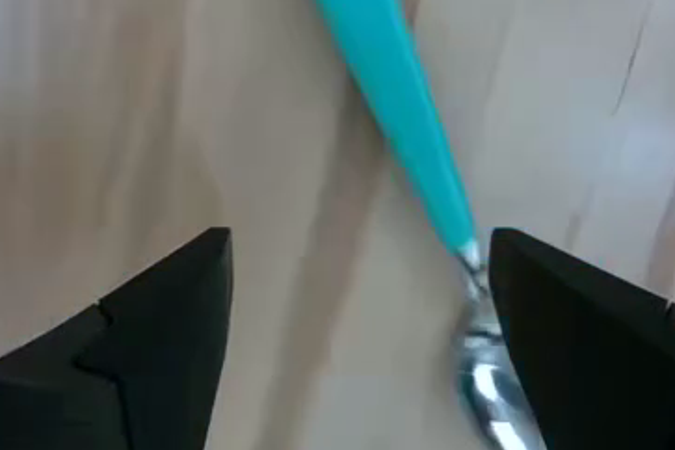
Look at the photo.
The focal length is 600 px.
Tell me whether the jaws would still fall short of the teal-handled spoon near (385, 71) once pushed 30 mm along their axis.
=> Yep.
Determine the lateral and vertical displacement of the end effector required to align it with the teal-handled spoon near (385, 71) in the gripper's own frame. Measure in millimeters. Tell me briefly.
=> Roughly 9 mm right and 23 mm up.
